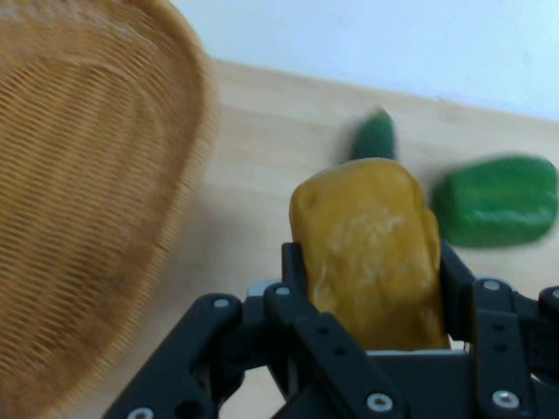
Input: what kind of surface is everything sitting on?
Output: it's a pale surface that looks like light wood.
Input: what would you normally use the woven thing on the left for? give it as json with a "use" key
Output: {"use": "holding or carrying things like fruit, vegetables or bread"}
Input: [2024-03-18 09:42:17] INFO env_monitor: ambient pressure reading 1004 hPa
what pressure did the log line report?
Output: the log reported an ambient pressure of 1004 hPa.
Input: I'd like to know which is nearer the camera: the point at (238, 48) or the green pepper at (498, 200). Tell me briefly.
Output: The green pepper at (498, 200) is in front.
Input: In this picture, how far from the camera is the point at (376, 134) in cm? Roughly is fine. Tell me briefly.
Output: Roughly 45 cm.
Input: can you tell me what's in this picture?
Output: a black gripper is holding a yellow-brown lumpy object, with a woven basket on the left and green vegetable-like items behind it.
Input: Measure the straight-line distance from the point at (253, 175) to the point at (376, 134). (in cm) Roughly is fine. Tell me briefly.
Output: Estimated: 11 cm.
